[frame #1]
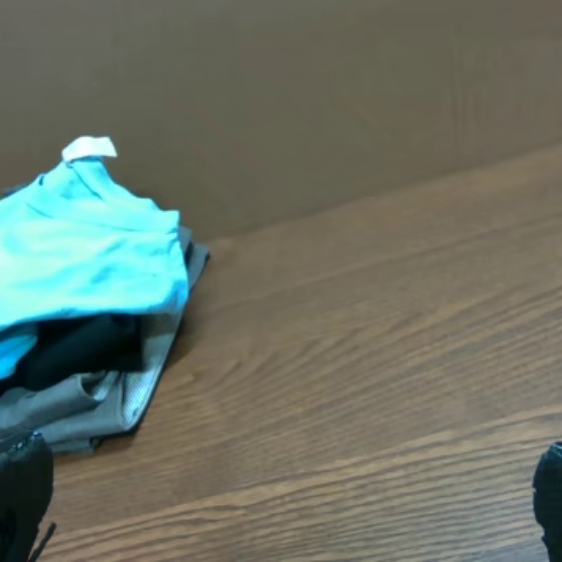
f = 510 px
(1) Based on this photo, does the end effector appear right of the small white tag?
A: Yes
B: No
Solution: A
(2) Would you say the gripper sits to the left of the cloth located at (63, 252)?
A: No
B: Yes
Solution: A
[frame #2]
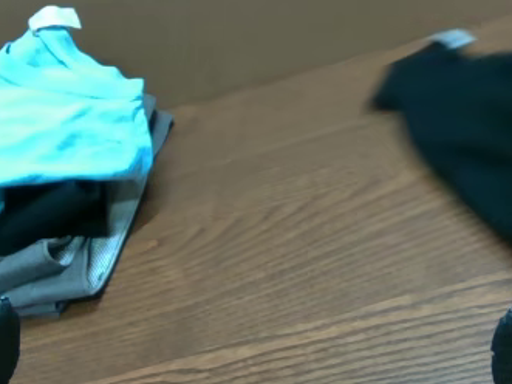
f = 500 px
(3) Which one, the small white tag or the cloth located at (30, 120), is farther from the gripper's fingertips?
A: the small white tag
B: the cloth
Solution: A
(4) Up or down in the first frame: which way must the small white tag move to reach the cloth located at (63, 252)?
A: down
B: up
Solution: A
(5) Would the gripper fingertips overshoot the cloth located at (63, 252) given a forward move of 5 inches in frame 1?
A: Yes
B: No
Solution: B
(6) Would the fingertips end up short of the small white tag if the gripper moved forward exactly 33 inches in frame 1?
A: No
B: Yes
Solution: A
